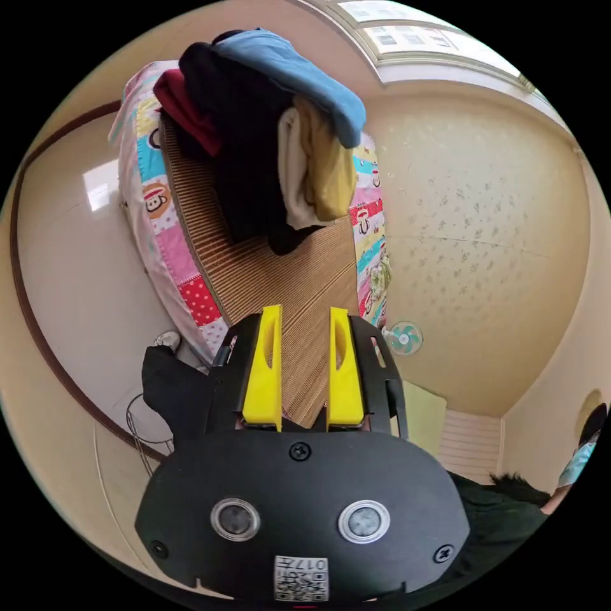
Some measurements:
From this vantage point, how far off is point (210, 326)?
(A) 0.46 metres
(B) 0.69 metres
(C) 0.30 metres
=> A
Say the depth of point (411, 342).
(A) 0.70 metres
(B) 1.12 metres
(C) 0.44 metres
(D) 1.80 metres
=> D
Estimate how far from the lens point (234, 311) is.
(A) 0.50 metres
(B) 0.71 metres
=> A
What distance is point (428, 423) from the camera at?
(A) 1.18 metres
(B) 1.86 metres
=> B
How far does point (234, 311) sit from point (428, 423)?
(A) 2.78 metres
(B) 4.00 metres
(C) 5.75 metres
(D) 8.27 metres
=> A
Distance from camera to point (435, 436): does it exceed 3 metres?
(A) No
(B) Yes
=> A
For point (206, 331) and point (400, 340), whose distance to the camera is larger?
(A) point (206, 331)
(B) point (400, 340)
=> B
